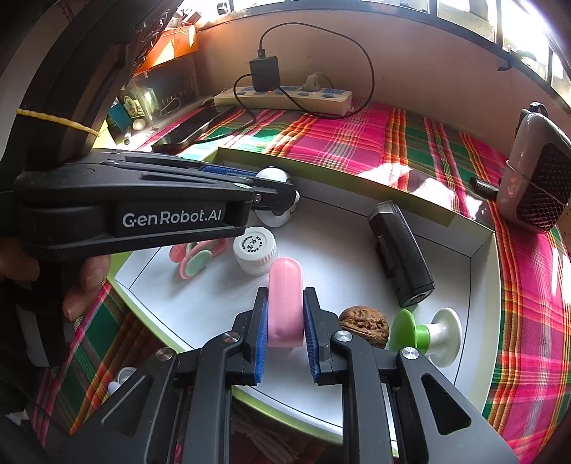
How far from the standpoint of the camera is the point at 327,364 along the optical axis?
0.223 ft

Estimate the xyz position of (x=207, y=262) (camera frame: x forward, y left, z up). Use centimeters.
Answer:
(15.0, 5.4, -1.7)

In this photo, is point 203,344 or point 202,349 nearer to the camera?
point 202,349

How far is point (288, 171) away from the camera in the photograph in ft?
0.549

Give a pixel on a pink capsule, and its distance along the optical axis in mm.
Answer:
(286, 299), 105 mm

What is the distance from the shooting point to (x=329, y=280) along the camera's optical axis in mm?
135

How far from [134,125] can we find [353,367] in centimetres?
58.2

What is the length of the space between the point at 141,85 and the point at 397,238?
534mm

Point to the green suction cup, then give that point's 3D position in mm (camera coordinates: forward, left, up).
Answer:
(425,335), at (82, -68, -46)

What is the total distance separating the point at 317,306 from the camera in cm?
9.8

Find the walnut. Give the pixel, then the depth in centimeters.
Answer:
[364, 326], 9.6 centimeters

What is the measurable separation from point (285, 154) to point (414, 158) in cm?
15.5

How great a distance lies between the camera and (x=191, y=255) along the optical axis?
0.135 metres

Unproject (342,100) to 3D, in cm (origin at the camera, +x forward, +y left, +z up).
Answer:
(27.4, -8.8, 20.9)

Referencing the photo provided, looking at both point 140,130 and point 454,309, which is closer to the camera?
point 454,309

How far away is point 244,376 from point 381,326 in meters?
0.069

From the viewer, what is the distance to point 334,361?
0.227ft

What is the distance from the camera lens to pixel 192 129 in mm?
280

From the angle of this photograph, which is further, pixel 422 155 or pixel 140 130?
pixel 140 130

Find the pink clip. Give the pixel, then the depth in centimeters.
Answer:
[198,255], 13.7 centimeters

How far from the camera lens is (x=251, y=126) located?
0.288 m

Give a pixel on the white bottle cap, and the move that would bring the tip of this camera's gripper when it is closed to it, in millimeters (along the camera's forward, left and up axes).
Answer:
[255, 250], offset (2, 18, 30)
